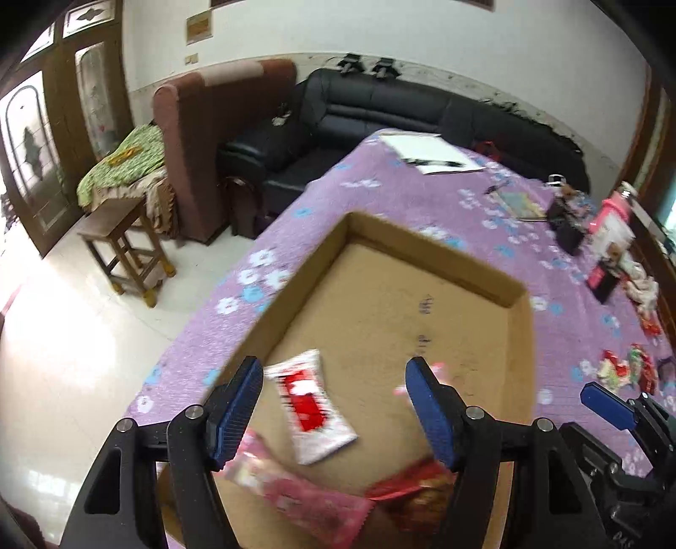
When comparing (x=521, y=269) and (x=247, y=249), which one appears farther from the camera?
(x=247, y=249)

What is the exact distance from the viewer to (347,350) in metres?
0.194

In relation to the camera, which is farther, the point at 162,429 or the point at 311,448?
the point at 311,448

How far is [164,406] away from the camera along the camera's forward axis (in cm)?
14.8

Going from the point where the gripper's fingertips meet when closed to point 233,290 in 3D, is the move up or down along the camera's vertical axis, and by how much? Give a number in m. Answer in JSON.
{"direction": "up", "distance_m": 0.035}

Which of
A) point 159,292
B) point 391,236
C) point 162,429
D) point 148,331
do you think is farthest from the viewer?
point 159,292

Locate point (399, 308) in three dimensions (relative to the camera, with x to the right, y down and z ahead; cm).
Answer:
(5.7, 1.5, 22.3)

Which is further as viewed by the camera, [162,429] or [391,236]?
[391,236]

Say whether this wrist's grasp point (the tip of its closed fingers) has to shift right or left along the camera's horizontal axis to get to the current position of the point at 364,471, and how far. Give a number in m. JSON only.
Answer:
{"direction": "right", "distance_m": 0.020}

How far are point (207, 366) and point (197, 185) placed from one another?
3.827ft

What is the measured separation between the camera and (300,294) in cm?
20.8

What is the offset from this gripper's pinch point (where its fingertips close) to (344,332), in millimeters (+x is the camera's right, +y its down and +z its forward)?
(9, -2, 74)

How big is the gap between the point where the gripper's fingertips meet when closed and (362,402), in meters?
0.062

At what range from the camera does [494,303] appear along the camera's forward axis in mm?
236

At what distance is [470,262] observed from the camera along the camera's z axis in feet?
0.732

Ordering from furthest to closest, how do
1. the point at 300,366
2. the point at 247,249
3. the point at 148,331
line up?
the point at 247,249
the point at 148,331
the point at 300,366

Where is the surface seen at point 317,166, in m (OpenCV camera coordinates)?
(-0.077, -0.599, 1.150)

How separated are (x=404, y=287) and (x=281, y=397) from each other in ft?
0.478

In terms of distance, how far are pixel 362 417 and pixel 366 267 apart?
0.461ft

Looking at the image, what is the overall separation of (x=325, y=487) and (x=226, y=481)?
2.54 inches

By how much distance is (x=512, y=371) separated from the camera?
7.05 inches

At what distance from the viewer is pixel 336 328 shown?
0.206 metres

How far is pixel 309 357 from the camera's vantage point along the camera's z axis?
175 millimetres

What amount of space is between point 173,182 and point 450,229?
1248mm

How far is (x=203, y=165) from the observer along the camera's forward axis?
3.275ft

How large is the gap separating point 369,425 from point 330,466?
3.9cm

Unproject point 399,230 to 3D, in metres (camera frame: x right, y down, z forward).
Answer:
(0.063, -0.058, 0.238)
